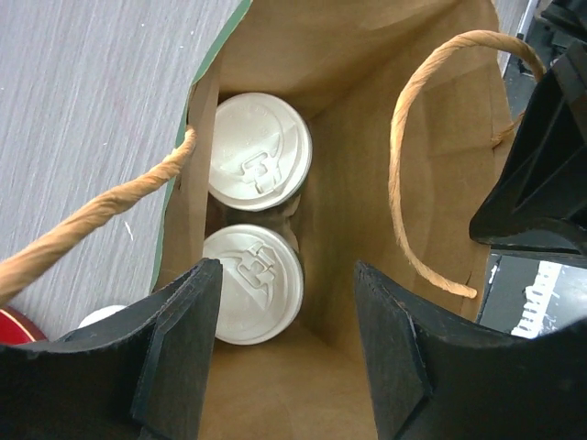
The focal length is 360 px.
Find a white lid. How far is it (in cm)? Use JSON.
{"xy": [261, 146], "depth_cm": 25.8}
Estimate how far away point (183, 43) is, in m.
0.44
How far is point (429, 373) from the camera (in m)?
0.07
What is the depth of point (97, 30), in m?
0.45
